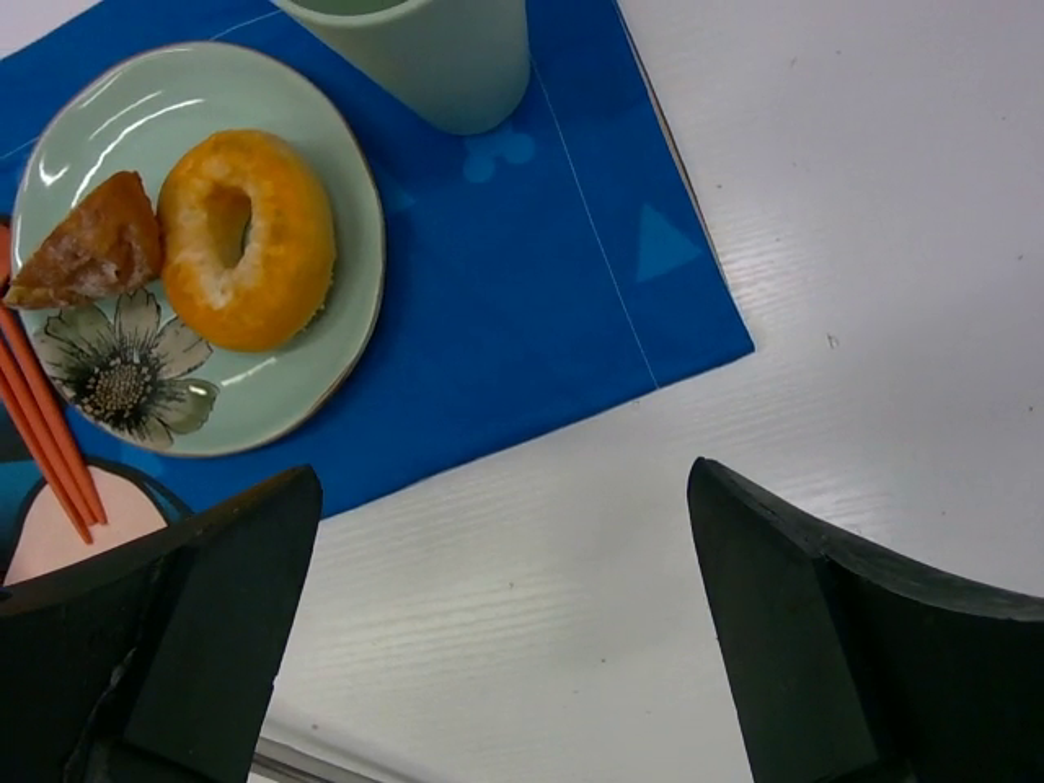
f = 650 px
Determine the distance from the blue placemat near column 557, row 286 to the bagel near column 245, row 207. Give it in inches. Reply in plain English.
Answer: That's roughly 6.0 inches.
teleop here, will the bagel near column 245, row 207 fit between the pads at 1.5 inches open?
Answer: Nope
